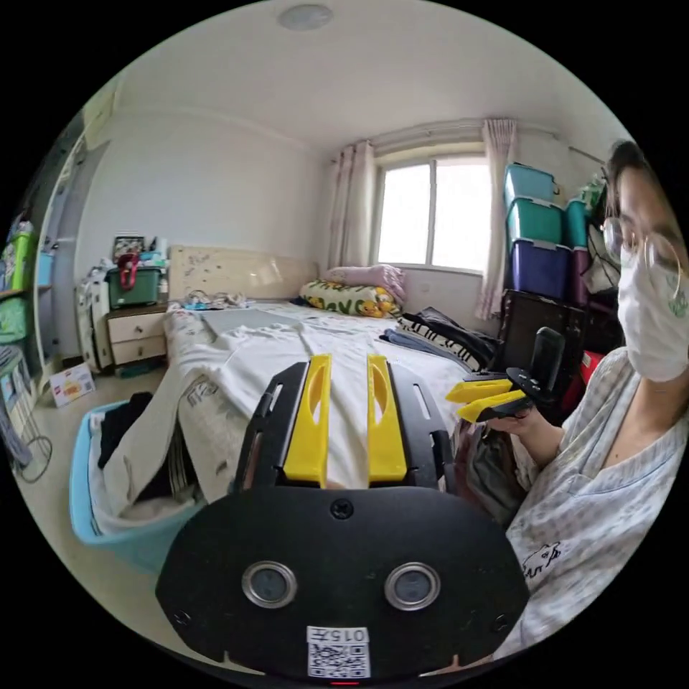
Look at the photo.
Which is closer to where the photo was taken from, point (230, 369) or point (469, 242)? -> Point (230, 369).
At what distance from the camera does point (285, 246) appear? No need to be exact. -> About 12 feet.
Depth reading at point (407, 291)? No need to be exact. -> About 11 feet.
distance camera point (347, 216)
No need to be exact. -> About 12 feet.
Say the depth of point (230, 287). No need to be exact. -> About 10 feet.
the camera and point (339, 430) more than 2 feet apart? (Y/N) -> N.
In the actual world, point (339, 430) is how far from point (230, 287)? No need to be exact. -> About 12 feet.
